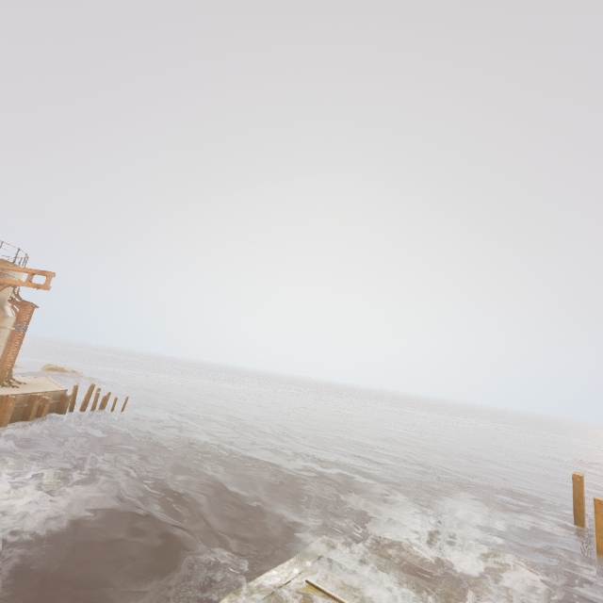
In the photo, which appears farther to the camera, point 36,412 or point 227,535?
point 36,412

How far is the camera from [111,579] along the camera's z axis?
753cm

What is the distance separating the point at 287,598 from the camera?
6660 mm

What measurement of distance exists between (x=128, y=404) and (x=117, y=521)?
2488 cm

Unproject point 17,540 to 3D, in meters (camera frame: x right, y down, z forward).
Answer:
(-7.54, 6.34, 8.00)

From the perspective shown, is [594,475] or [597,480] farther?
[594,475]

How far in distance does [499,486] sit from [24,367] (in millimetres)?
65506

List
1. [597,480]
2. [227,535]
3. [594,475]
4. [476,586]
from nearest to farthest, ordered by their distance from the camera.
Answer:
[476,586] → [227,535] → [597,480] → [594,475]

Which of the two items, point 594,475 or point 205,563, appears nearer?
point 205,563

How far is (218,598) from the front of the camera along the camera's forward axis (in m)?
7.34

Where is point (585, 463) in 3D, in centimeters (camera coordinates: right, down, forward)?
(3483, 1981, 3697)

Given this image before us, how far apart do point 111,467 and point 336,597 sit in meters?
12.6

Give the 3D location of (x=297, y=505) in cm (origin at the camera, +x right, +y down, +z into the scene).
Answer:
(-19, 921, 1362)

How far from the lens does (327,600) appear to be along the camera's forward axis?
6.86 m

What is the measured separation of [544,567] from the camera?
1155cm

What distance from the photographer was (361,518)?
13.3 metres

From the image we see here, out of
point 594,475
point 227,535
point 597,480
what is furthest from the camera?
point 594,475

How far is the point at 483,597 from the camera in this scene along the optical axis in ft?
26.5

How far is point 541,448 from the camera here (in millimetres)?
50281

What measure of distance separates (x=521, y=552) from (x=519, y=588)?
5.00 m

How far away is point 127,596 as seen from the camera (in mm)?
7117

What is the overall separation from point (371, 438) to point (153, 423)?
22710mm

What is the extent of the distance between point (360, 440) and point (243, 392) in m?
40.6
